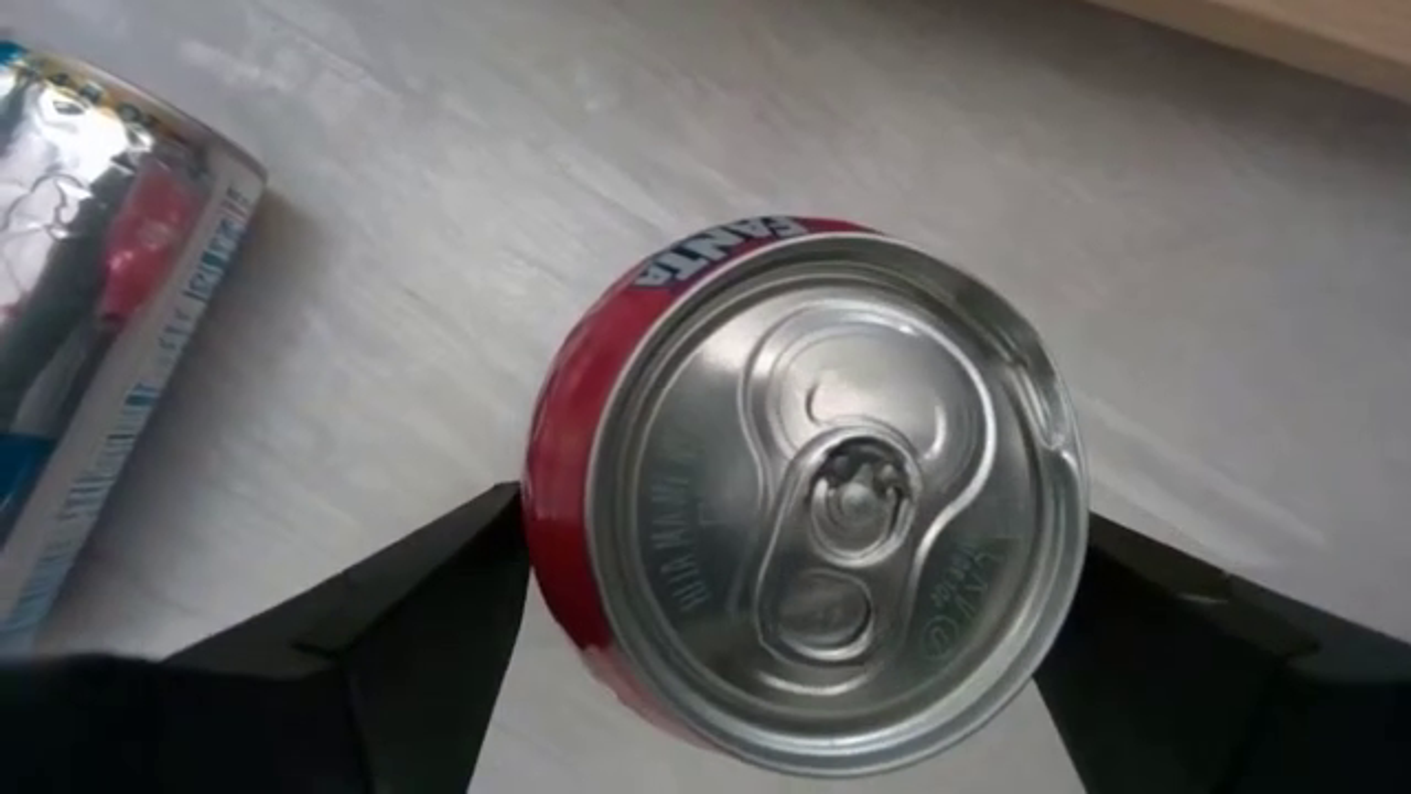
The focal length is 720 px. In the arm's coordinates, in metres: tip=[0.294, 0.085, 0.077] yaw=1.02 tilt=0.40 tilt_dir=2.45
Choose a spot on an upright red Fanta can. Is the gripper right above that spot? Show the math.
Upright red Fanta can: pixel (805, 497)
Spot straight below the gripper: (770, 518)
Offset right in the picture ≈ -0.001 m
Offset up in the picture ≈ 0.007 m
Picture right, in the arm's axes = (cos(yaw), sin(yaw)) = (cos(1.02), sin(1.02)) = (0.523, 0.852)
Picture up, in the arm's axes = (-sin(yaw), cos(yaw)) = (-0.852, 0.523)
Move = offset right × picture right + offset up × picture up = -0.001 × (0.523, 0.852) + 0.007 × (-0.852, 0.523) = (-0.006, 0.003) m
New position = tip + move = (0.294, 0.085) + (-0.006, 0.003) = (0.288, 0.088) m
Length of the move = √((-0.006)² + 0.003²) = 0.007 m
Lined up (within 0.02 m)? 0.007 < 0.02, so yes
